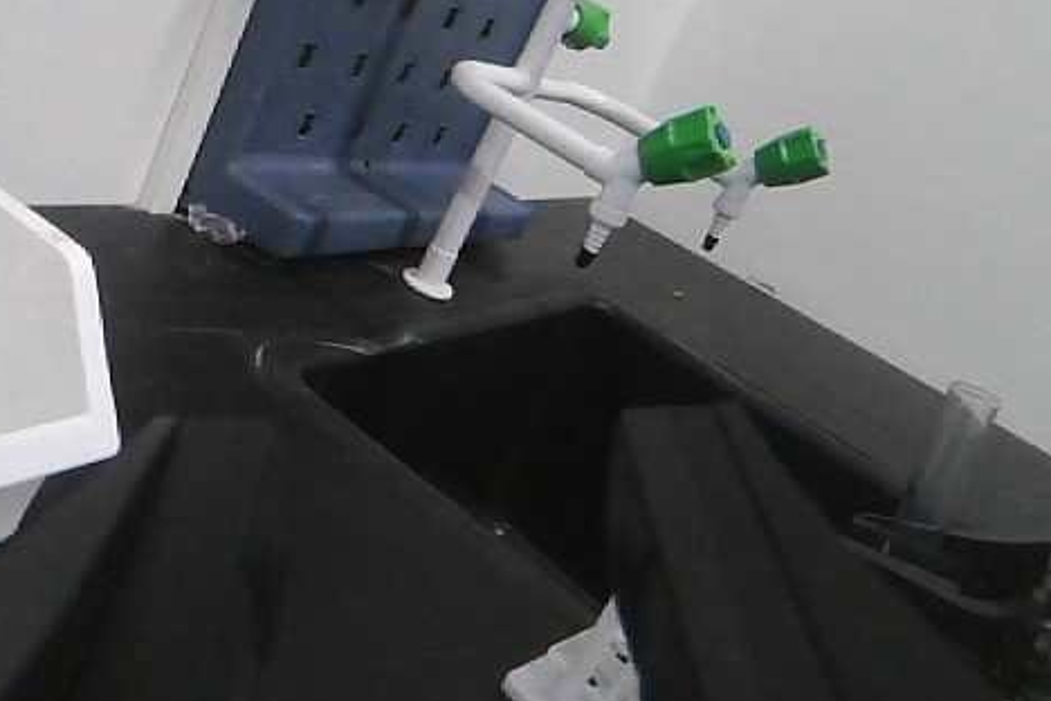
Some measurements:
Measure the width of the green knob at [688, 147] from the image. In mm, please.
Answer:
about 53 mm
